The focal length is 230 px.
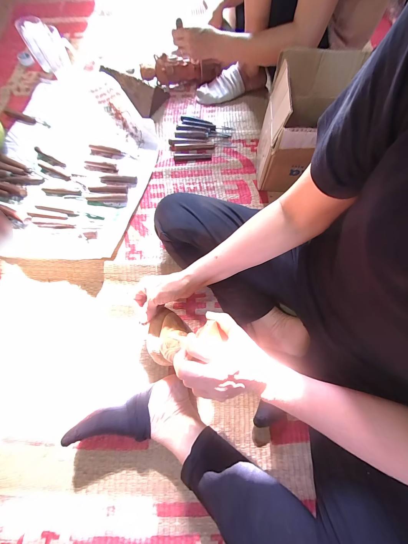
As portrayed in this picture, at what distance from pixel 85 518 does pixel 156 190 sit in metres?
0.69

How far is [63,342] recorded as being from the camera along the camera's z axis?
503 mm

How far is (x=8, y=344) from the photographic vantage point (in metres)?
0.49

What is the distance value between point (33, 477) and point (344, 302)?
59.0cm

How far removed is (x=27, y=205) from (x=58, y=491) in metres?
0.61

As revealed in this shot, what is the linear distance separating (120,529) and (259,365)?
0.38m

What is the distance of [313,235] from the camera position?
0.35 meters

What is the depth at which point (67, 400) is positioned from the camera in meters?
0.46

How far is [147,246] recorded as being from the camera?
22.42 inches

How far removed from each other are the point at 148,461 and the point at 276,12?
1.09 m

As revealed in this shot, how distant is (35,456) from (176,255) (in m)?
0.45

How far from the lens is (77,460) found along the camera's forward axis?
1.355 feet

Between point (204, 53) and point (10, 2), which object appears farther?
point (10, 2)

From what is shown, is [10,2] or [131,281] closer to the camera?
[131,281]

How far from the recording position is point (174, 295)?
15.45 inches

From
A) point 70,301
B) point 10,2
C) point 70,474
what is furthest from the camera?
point 10,2

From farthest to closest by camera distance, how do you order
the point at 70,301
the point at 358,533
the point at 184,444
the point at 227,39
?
the point at 227,39 > the point at 70,301 > the point at 184,444 > the point at 358,533

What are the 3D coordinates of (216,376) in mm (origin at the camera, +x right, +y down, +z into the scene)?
(15, 128, 278)

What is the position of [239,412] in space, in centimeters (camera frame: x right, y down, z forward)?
(7.0, 27.4, 44.1)

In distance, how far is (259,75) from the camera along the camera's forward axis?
72.7 centimetres

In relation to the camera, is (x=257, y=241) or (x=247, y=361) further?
(x=257, y=241)

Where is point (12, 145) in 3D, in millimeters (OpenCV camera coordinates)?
(-554, -368, 657)

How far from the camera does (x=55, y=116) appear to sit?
683mm
